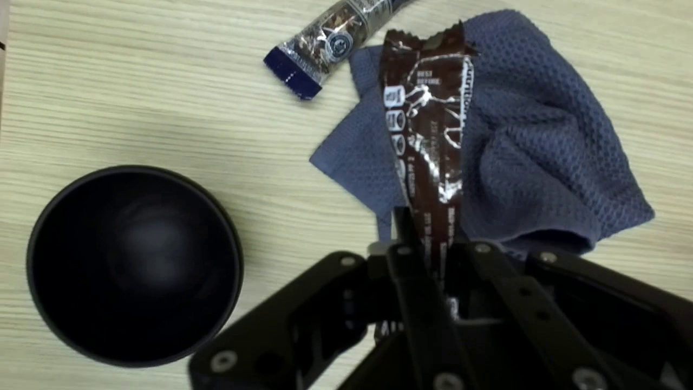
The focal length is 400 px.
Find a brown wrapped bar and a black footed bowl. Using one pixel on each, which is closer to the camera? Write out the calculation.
Brown wrapped bar: pixel (428, 141), depth ≈ 13.0 cm
Black footed bowl: pixel (135, 265), depth ≈ 27.7 cm
Comparison: 13.0 < 27.7
Closer: brown wrapped bar
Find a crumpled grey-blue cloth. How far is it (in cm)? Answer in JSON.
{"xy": [546, 130], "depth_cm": 25.2}
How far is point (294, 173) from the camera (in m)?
0.295
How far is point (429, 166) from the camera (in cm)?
13.2
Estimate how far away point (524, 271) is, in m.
0.121
